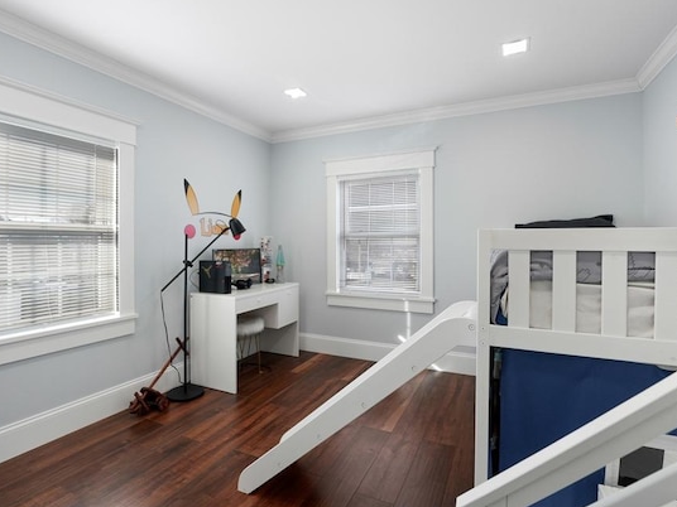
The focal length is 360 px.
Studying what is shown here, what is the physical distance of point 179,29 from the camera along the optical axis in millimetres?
2124

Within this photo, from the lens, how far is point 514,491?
677mm

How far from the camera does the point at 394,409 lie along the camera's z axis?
2671 mm

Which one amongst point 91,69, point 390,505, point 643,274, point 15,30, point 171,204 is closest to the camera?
point 643,274

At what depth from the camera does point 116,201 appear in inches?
101

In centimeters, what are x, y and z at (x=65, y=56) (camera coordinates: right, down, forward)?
(-175, -126, 224)

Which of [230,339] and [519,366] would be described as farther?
[230,339]

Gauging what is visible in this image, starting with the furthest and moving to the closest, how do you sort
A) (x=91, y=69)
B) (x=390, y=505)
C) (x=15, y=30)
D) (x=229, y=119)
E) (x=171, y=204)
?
(x=229, y=119) > (x=171, y=204) > (x=91, y=69) > (x=15, y=30) > (x=390, y=505)

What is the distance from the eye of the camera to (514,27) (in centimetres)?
214

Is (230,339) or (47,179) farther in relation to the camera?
(230,339)

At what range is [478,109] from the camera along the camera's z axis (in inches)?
129

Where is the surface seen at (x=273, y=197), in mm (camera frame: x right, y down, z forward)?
(-778, -670, 4223)

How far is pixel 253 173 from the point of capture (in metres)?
3.93

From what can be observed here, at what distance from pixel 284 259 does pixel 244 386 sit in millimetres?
1578

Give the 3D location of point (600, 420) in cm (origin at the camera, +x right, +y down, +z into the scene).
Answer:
(47, 30, 65)

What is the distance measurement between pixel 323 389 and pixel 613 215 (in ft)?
9.09

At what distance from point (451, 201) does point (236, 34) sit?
89.0 inches

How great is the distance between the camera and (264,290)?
3.31m

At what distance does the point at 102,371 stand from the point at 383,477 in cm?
201

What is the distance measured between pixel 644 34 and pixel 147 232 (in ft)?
11.9

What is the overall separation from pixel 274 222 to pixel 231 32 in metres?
2.30

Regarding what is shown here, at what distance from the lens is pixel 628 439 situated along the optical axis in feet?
1.96

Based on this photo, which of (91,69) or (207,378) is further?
(207,378)
